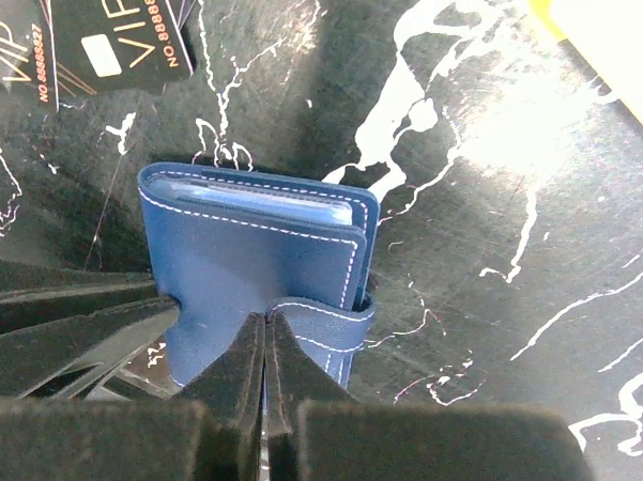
how far ahead along the gripper direction is the wallet
No need to be exact.
19 mm
Is the gripper pointing at the wallet tightly enough, meaning within 30 mm?
a: No b: Yes
b
